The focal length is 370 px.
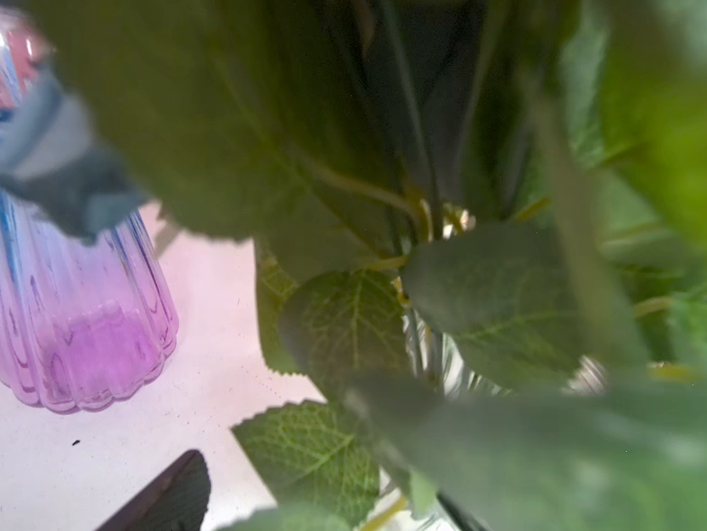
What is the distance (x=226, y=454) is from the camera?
0.287 meters

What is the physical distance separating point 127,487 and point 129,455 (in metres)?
0.019

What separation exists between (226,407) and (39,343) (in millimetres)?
129

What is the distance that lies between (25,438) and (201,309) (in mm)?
139

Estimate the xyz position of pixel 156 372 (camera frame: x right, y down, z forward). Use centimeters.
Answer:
(-15.0, 7.7, 30.1)

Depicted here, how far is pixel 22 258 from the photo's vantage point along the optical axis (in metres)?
0.197

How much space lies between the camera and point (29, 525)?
0.237m

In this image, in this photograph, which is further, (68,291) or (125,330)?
(125,330)

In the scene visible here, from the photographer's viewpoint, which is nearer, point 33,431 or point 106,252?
point 106,252

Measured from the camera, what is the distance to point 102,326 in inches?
9.38

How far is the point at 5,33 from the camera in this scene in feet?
0.615

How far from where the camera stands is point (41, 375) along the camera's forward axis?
0.246 meters

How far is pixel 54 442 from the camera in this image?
267 mm

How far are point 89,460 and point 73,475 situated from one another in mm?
10

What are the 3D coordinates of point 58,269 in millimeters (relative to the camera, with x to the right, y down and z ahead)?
(-152, 2, 207)

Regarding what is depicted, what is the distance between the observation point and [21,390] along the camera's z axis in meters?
0.257

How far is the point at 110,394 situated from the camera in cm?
27.7

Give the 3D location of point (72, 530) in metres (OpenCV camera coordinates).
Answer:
(-0.168, 0.149, 0.240)

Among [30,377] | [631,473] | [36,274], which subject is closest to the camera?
[631,473]

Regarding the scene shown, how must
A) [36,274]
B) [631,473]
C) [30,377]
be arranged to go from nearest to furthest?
[631,473]
[36,274]
[30,377]

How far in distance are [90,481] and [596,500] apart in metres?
0.311

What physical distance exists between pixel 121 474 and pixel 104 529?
23.7cm

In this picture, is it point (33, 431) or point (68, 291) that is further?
point (33, 431)
